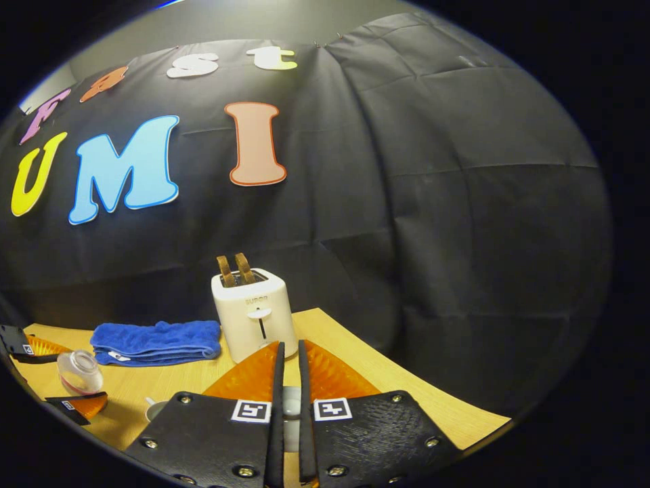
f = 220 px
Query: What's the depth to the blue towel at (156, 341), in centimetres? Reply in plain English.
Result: The blue towel at (156, 341) sits about 30.4 centimeters away.
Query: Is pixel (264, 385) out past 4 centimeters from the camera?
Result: Yes
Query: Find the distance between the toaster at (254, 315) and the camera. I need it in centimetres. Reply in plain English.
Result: Its depth is about 29.0 centimeters.
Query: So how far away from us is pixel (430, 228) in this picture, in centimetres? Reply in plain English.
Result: 47.2 centimeters, roughly.
